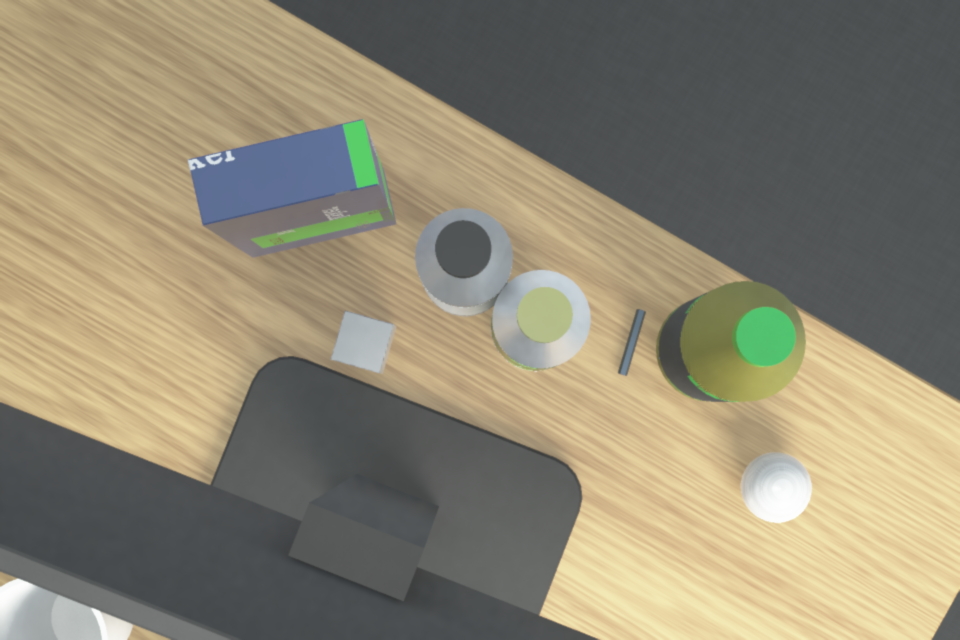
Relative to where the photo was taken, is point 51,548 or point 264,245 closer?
point 51,548

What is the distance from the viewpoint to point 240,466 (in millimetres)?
946

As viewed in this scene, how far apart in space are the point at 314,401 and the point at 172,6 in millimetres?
268

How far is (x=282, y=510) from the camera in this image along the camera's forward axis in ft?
3.101

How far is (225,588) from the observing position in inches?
21.58

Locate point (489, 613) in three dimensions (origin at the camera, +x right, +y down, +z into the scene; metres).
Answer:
(0.005, 0.146, 0.757)

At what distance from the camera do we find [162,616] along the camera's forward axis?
0.473 meters

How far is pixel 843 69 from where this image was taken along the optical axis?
5.250 ft

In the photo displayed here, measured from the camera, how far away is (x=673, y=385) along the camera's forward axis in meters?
0.947

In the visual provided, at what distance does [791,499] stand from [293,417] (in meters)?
0.309

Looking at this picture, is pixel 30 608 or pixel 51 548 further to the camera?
pixel 30 608

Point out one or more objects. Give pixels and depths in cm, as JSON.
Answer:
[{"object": "block", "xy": [363, 342], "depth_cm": 93.0}]

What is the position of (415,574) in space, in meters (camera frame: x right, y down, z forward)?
(-0.034, 0.133, 0.794)

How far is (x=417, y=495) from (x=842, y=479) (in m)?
0.267

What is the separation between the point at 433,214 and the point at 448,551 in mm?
212

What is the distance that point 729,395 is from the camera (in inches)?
32.34

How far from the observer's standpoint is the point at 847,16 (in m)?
1.603
